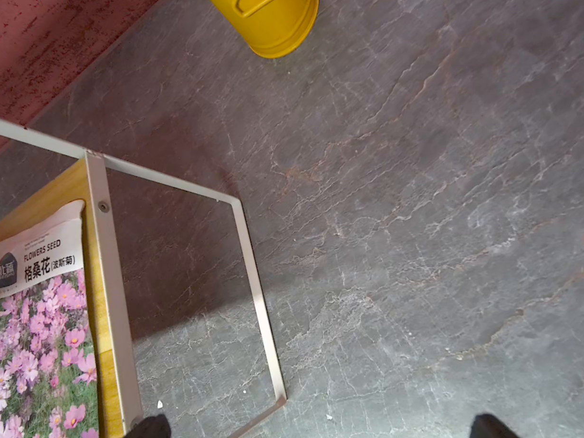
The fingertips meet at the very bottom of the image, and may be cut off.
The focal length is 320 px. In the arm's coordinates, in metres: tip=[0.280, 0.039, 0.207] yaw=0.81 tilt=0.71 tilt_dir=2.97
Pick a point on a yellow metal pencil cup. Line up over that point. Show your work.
Yellow metal pencil cup: at (269, 3)
Going straight down, the gripper lands at: (415, 342)
Offset right in the picture ≈ -0.107 m
Offset up in the picture ≈ 0.275 m
Picture right, in the arm's axes = (cos(yaw), sin(yaw)) = (cos(0.81), sin(0.81)) = (0.689, 0.724)
Picture up, in the arm's axes = (-sin(yaw), cos(yaw)) = (-0.724, 0.689)
Move = offset right × picture right + offset up × picture up = -0.107 × (0.689, 0.724) + 0.275 × (-0.724, 0.689) = (-0.273, 0.112) m
Goal = tip + move = (0.280, 0.039) + (-0.273, 0.112) = (0.007, 0.151) m
Length of the move = √((-0.273)² + 0.112²) = 0.295 m
Lined up before the move (within 0.02 m)? 0.295 ≥ 0.02, so no
